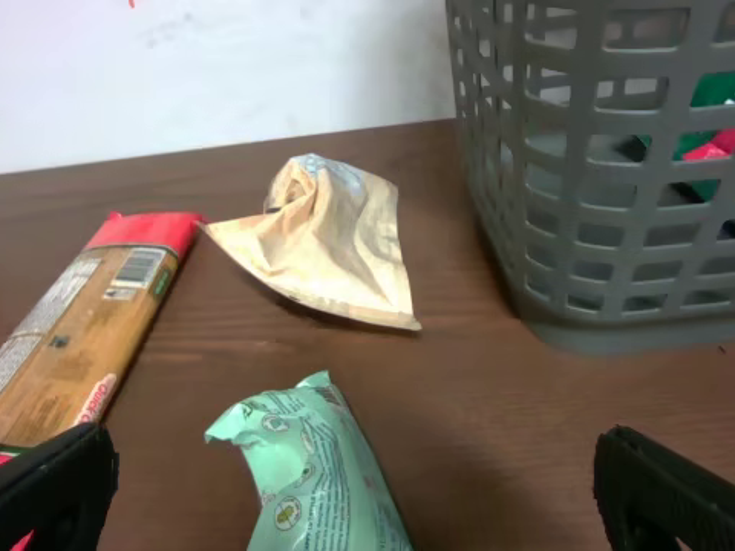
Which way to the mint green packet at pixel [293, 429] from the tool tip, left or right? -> The mint green packet at pixel [293, 429]? left.
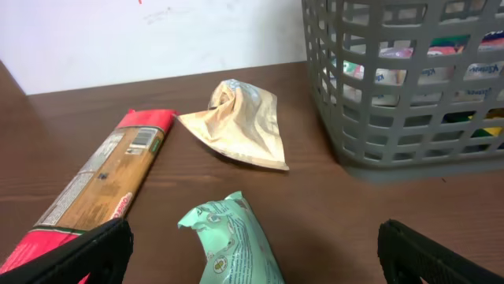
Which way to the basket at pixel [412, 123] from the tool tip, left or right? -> The basket at pixel [412, 123]? right.
